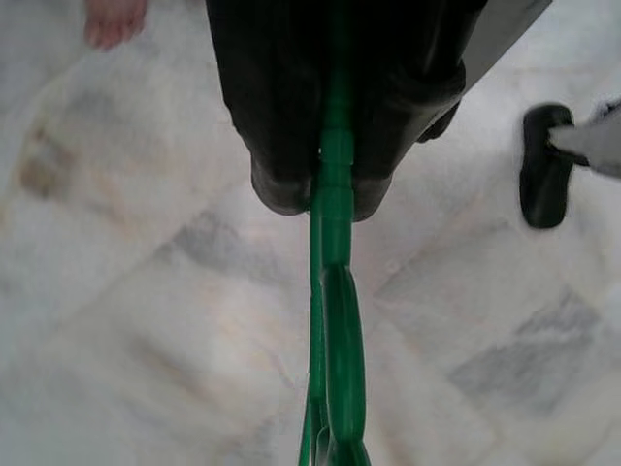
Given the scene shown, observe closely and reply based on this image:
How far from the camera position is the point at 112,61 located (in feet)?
2.026

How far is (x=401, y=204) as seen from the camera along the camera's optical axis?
2.000 feet

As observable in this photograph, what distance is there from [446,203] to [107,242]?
54.9 cm

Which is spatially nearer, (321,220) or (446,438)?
(321,220)

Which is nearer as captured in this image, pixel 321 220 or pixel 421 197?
pixel 321 220

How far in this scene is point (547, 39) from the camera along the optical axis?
0.600m

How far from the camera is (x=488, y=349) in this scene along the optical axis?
61.8 cm

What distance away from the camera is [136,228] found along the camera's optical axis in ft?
2.033

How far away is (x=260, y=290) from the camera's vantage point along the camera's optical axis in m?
0.619

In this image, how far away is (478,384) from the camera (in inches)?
24.39

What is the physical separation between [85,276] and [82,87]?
30.5cm

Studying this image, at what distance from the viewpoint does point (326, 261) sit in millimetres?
69

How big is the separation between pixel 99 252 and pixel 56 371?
0.208 meters

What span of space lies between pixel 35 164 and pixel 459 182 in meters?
0.684

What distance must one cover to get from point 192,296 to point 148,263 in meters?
0.088

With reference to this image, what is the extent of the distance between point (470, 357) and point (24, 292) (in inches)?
28.84

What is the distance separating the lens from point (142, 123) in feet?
2.019

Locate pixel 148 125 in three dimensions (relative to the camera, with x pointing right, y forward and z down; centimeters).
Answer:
(-25.8, 61.5, -18.6)

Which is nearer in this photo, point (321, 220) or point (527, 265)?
point (321, 220)

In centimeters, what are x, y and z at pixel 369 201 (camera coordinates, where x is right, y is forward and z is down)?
(1.4, 8.9, -0.9)

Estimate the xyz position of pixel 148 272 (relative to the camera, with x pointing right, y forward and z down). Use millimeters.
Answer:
(-260, 621, 50)
